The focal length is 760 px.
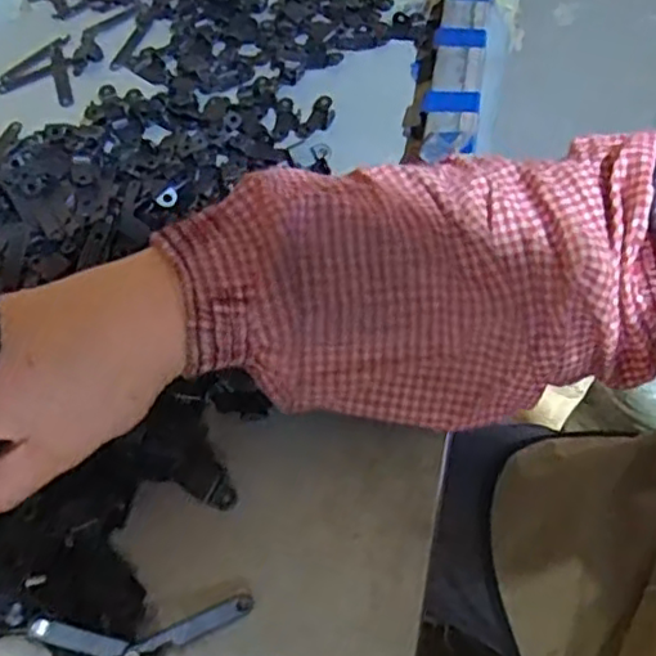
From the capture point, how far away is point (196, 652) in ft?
1.070

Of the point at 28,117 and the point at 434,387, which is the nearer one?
the point at 434,387

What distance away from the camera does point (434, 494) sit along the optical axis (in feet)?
1.123

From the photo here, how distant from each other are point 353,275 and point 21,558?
0.189 m

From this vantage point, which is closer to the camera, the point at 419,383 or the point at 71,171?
the point at 419,383

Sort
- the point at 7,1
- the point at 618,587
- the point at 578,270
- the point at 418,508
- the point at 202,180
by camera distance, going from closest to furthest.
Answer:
the point at 578,270
the point at 418,508
the point at 202,180
the point at 618,587
the point at 7,1

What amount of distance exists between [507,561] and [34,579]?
0.312 m

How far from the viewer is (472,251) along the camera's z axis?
0.316 m

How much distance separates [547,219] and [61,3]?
0.401m

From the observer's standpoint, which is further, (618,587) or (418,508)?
(618,587)

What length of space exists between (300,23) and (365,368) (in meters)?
0.285

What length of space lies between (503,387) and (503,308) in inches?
1.65

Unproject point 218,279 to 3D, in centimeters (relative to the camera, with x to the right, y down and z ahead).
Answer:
(-4.1, -1.9, 29.6)

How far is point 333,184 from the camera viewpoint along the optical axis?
330 mm

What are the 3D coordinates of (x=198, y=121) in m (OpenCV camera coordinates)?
(-0.077, -0.126, 0.462)

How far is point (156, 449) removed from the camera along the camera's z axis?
36.8 centimetres

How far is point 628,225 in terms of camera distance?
320 millimetres

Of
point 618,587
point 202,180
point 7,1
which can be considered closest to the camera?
point 202,180

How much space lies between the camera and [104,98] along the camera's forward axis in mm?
476

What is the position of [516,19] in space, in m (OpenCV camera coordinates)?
(0.131, -0.214, 0.500)

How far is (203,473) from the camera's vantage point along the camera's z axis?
36.3cm

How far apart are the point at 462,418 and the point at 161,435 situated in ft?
0.465

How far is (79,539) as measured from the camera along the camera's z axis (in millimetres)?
349
